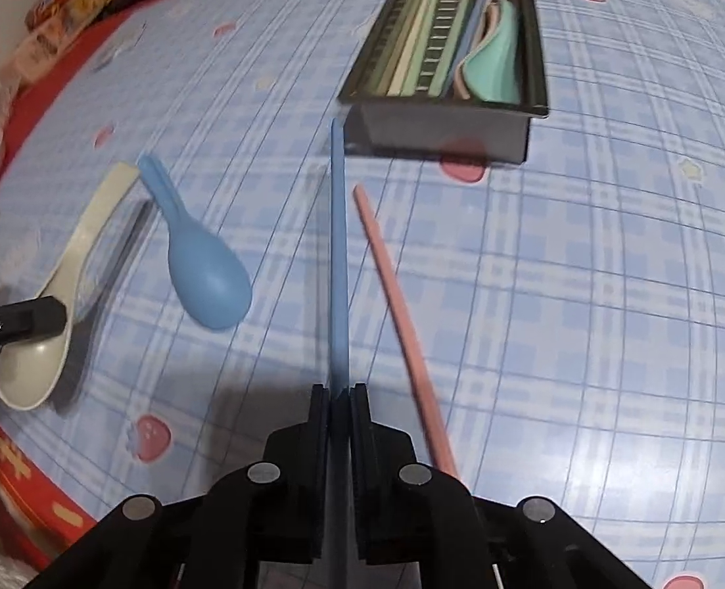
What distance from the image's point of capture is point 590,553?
54 millimetres

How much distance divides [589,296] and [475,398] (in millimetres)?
66

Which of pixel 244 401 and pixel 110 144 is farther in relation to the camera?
pixel 110 144

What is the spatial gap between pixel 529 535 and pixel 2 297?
1.334 ft

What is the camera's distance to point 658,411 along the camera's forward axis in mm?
127

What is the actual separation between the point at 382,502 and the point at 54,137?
51.7cm

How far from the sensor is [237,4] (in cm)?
36.2

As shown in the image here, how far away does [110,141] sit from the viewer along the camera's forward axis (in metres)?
0.297

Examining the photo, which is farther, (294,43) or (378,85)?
(294,43)

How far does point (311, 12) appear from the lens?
0.305 m

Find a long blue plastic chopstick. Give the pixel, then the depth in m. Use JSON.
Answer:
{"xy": [338, 261], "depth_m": 0.168}

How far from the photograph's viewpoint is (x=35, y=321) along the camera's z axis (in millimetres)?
150

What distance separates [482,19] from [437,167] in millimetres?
151

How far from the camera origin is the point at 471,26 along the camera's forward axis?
238mm

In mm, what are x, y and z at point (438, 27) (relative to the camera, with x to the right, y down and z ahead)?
(60, -198, 250)

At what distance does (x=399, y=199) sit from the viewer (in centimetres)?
19.5

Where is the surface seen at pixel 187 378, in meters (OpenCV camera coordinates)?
(-0.085, 0.041, 0.181)

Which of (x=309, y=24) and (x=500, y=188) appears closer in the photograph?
(x=500, y=188)

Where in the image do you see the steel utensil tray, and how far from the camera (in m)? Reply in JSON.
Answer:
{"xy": [444, 133], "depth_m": 0.183}
